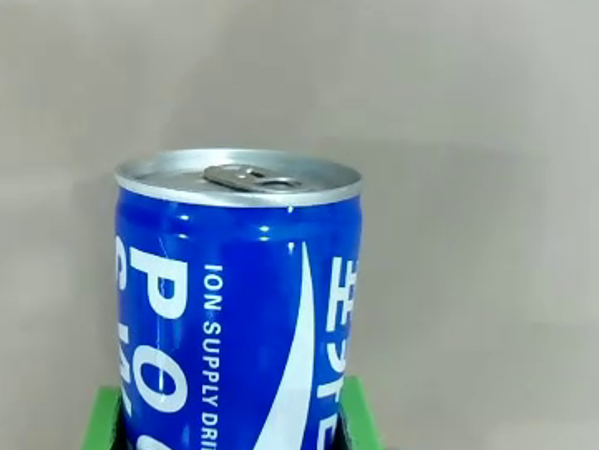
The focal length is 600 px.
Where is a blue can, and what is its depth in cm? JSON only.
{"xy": [234, 238], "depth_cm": 10.3}
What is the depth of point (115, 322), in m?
0.19
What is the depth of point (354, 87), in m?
0.17
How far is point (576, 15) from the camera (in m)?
0.16
